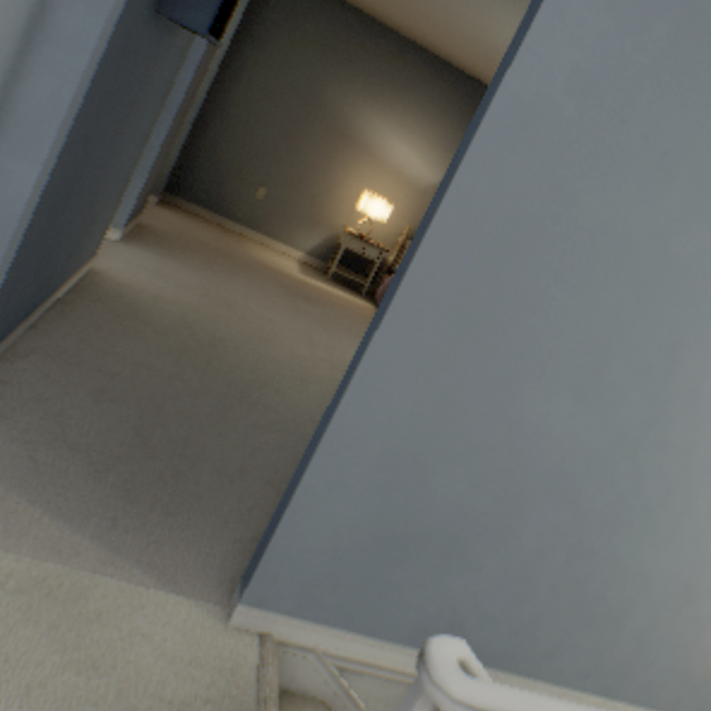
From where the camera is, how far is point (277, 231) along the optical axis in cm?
813

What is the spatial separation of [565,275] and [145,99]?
260 cm

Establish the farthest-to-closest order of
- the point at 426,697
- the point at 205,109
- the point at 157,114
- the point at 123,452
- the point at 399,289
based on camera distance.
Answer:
the point at 205,109 → the point at 157,114 → the point at 123,452 → the point at 399,289 → the point at 426,697

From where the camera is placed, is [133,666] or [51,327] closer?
[133,666]

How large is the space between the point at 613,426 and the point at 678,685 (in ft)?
3.75

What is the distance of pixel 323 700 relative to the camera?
2590 mm

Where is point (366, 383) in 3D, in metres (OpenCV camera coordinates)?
(0.05, 0.08, 2.26)

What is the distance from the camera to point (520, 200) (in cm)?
212

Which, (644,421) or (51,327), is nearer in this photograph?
(644,421)

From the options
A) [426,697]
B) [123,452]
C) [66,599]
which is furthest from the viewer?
[123,452]

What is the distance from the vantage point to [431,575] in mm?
2493

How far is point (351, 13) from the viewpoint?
7.49 meters

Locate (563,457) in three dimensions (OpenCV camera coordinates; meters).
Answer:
(0.68, 0.33, 2.40)

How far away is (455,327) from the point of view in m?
2.23

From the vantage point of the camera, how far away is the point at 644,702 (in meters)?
2.77

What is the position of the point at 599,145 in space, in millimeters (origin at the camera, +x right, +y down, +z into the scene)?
(703, -605, 2085)

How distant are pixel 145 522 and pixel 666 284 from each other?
74.3 inches

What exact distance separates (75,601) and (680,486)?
6.08 ft

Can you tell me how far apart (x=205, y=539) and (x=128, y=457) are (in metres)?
0.51

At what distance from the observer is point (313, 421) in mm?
4258

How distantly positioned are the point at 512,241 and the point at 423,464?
73 centimetres

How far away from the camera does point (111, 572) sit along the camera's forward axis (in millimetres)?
2502

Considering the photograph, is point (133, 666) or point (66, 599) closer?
point (133, 666)
